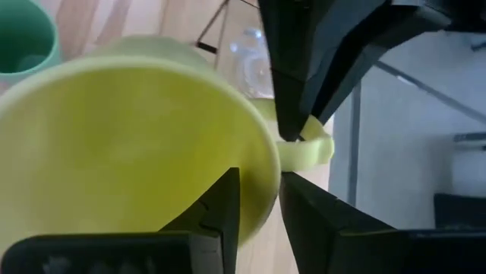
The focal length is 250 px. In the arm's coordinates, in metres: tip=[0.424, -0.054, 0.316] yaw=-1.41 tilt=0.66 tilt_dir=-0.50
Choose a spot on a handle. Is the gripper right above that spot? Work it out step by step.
Handle: at (307, 153)
Going straight down, the gripper lands at: (265, 178)
Gap right in the picture ≈ 0.012 m
Gap up in the picture ≈ 0.010 m
Picture right, in the arm's axes = (cos(yaw), sin(yaw)) = (cos(-1.41), sin(-1.41)) = (0.160, -0.987)
Picture up, in the arm's axes = (-sin(yaw), cos(yaw)) = (0.987, 0.160)
Move = gap right × picture right + gap up × picture up = 0.012 × (0.160, -0.987) + 0.010 × (0.987, 0.160) = (0.012, -0.010) m
Target = tip + move = (0.424, -0.054) + (0.012, -0.010) = (0.436, -0.064) m
Length of the move = √(0.012² + (-0.010)²) = 0.016 m
Lined up (within 0.02 m)? 0.016 < 0.02, so yes
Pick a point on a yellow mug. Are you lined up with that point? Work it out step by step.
Yellow mug: at (129, 126)
Going straight down, the gripper lands at: (265, 178)
Gap right in the picture ≈ -0.056 m
Gap up in the picture ≈ 0.025 m
Picture right, in the arm's axes = (cos(yaw), sin(yaw)) = (cos(-1.41), sin(-1.41)) = (0.160, -0.987)
Picture up, in the arm's axes = (-sin(yaw), cos(yaw)) = (0.987, 0.160)
Move = gap right × picture right + gap up × picture up = -0.056 × (0.160, -0.987) + 0.025 × (0.987, 0.160) = (0.016, 0.059) m
Target = tip + move = (0.424, -0.054) + (0.016, 0.059) = (0.440, 0.005) m
Length of the move = √(0.016² + 0.059²) = 0.061 m
Lined up (within 0.02 m)? 0.061 ≥ 0.02, so no
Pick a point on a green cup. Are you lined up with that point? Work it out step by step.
Green cup: at (29, 37)
Going straight down, the gripper lands at: (265, 178)
Gap right in the picture ≈ -0.166 m
Gap up in the picture ≈ 0.156 m
Picture right, in the arm's axes = (cos(yaw), sin(yaw)) = (cos(-1.41), sin(-1.41)) = (0.160, -0.987)
Picture up, in the arm's axes = (-sin(yaw), cos(yaw)) = (0.987, 0.160)
Move = gap right × picture right + gap up × picture up = -0.166 × (0.160, -0.987) + 0.156 × (0.987, 0.160) = (0.127, 0.189) m
Target = tip + move = (0.424, -0.054) + (0.127, 0.189) = (0.551, 0.135) m
Length of the move = √(0.127² + 0.189²) = 0.228 m
Lined up (within 0.02 m)? 0.228 ≥ 0.02, so no
